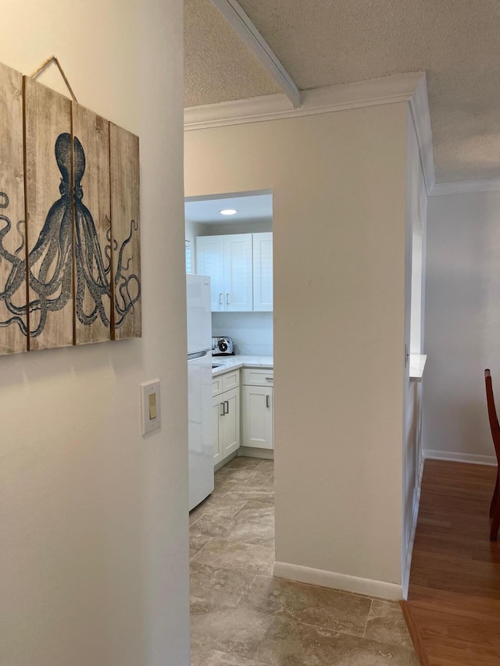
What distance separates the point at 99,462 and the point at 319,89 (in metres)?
2.05

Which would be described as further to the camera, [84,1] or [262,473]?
[262,473]

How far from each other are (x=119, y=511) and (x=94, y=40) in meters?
0.95

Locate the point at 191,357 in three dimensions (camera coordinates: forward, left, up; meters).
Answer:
(3.40, 0.41, -0.17)

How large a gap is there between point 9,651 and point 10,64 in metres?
0.91

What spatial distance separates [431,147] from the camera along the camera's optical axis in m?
3.23

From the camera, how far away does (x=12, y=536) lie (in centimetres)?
77

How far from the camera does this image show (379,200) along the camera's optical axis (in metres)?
2.33

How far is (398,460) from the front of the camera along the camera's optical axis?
2.39m

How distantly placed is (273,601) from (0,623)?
193cm

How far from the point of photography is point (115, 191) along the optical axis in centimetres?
96

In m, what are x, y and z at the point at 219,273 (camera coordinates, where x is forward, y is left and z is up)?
(5.27, 0.33, 0.64)

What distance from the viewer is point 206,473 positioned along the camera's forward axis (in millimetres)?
3633

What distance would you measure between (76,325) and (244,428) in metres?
3.96

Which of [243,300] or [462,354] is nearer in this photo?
[462,354]

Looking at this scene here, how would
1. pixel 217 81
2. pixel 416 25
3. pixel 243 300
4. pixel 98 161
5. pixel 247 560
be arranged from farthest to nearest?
pixel 243 300 > pixel 247 560 > pixel 217 81 > pixel 416 25 > pixel 98 161

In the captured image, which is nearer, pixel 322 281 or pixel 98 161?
pixel 98 161

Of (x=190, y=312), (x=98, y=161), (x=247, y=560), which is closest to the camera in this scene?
(x=98, y=161)

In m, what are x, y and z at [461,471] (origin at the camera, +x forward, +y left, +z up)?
(4.21, -1.81, -1.19)

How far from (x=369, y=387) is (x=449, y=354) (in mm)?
2392

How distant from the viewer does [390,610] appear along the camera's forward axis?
2326 mm

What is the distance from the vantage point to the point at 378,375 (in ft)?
7.83

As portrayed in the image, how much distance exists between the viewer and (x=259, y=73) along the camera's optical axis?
2117 millimetres
